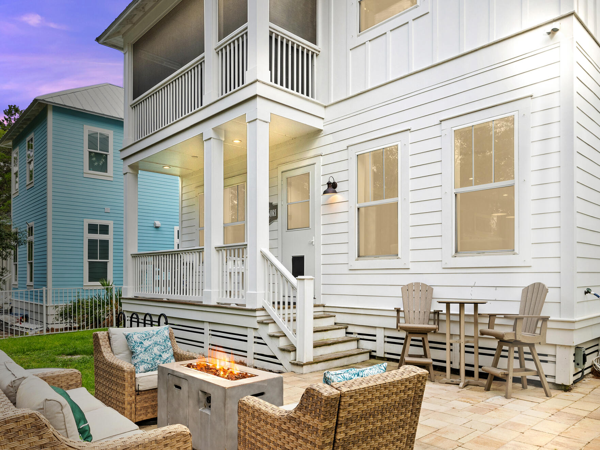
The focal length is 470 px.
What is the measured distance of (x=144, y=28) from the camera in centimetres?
1040

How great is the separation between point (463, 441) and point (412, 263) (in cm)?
322

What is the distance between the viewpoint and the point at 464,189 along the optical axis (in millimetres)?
6282

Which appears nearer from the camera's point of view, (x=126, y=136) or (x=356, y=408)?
(x=356, y=408)

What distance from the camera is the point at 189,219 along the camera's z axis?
11492 millimetres

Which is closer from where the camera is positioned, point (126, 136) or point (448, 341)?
point (448, 341)

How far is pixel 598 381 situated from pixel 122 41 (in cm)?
1140

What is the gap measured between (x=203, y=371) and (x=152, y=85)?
27.4 ft

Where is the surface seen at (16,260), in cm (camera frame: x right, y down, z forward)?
(-1025, 127, 1697)

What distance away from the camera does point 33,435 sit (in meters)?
2.03

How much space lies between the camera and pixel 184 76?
8.90 m

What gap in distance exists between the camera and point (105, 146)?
15.7m

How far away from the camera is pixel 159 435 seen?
247cm

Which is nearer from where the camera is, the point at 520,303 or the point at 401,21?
the point at 520,303

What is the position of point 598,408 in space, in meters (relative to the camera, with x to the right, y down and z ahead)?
(2.93, 1.80, 4.71)

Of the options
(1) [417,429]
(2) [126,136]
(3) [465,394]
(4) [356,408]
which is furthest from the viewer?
(2) [126,136]

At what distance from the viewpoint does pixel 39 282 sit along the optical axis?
14757 millimetres

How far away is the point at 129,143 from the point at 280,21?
4763 mm

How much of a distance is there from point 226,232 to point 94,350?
5481mm

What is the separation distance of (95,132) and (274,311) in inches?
452

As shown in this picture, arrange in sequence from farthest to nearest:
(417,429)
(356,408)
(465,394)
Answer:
(465,394) → (417,429) → (356,408)

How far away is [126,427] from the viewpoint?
3.08m

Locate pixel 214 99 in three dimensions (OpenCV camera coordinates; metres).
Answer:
(-1.46, -2.14, 7.91)
